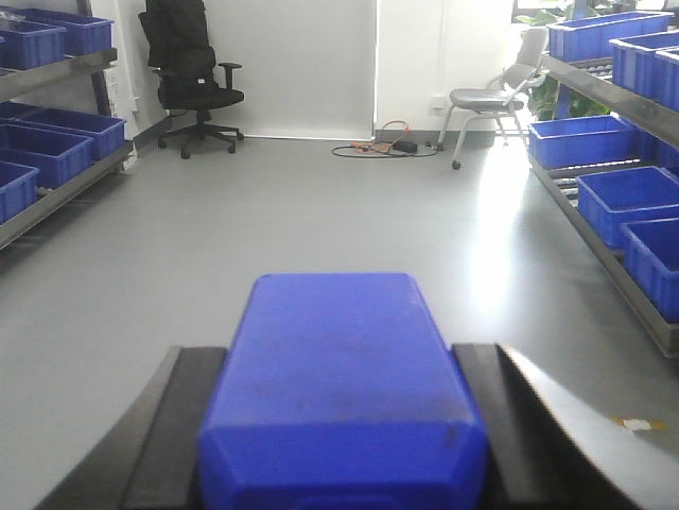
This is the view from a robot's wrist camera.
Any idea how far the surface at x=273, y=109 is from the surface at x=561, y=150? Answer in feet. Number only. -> 7.1
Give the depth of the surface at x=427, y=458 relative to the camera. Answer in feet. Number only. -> 0.2
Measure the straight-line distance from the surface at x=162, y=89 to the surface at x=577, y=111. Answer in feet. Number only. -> 8.9
